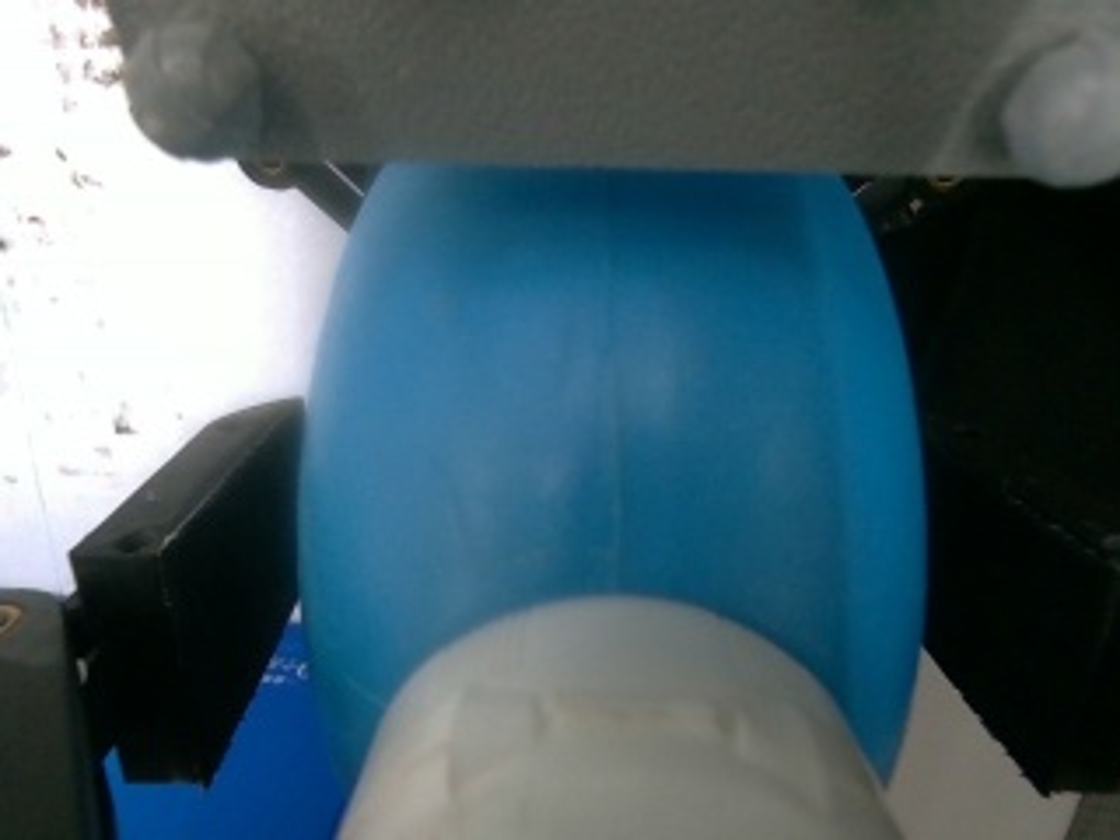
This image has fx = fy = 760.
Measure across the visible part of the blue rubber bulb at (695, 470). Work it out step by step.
Real span ≈ 6.0 cm
Edges: (302, 470), (918, 470)
Span in the image = 918 - 302 = 616 px
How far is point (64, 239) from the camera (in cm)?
26.3
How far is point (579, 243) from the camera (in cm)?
6.7
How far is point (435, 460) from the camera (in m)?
0.068
